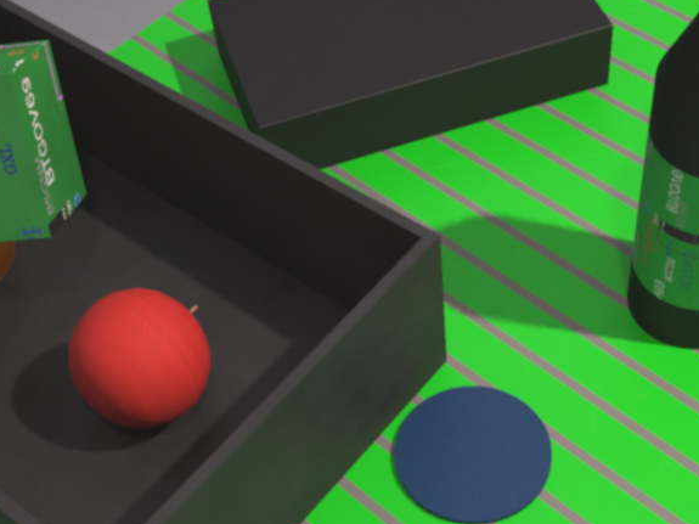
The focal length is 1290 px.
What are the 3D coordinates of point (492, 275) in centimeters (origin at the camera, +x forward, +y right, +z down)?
(83.3, 9.3, 0.9)

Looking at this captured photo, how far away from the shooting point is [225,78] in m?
0.976

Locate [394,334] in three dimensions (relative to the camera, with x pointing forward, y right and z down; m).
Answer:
(0.714, 0.025, 0.041)

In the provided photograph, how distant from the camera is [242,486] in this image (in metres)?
0.653

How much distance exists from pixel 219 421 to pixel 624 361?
9.79 inches

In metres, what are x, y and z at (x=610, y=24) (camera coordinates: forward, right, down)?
(0.892, 0.181, -0.164)

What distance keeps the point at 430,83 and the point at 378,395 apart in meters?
0.247

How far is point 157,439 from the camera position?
0.773m

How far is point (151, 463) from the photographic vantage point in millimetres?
763

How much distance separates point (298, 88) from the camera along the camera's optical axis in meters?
0.880

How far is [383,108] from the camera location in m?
0.882

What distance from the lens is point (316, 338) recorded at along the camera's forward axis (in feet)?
2.659

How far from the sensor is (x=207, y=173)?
32.49 inches

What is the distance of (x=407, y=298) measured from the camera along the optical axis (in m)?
0.706

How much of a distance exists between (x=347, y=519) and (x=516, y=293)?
0.623 feet
